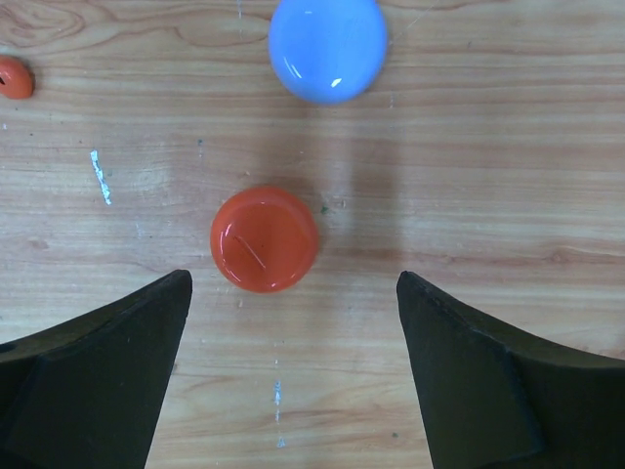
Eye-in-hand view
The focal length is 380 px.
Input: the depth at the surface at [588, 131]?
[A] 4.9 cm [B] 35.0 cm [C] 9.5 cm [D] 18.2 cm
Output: [D] 18.2 cm
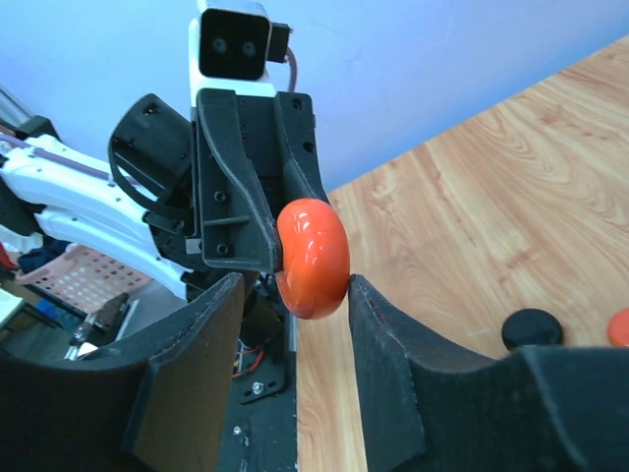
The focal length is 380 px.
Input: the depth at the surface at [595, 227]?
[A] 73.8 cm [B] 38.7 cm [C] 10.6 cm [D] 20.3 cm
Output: [B] 38.7 cm
